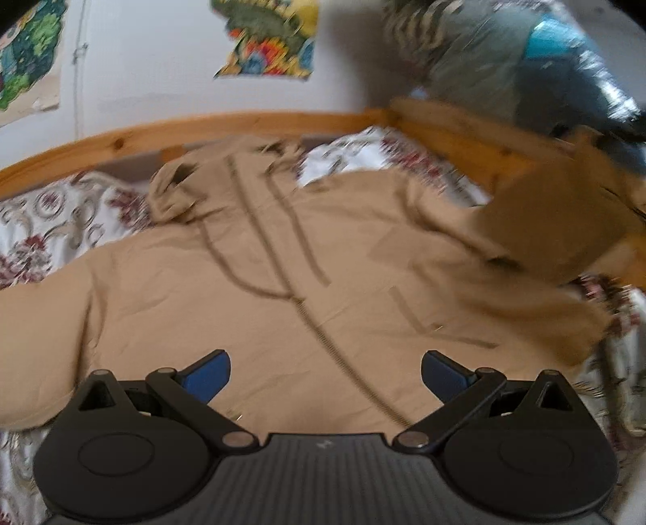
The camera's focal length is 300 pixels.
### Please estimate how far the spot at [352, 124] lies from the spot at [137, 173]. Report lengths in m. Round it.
0.50 metres.

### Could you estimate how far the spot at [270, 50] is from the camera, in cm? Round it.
52 centimetres.

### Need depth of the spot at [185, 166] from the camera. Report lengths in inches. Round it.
17 inches.

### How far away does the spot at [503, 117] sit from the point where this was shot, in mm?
419 millimetres.

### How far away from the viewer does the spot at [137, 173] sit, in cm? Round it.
49 centimetres.

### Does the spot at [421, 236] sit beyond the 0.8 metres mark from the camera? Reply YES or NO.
NO.

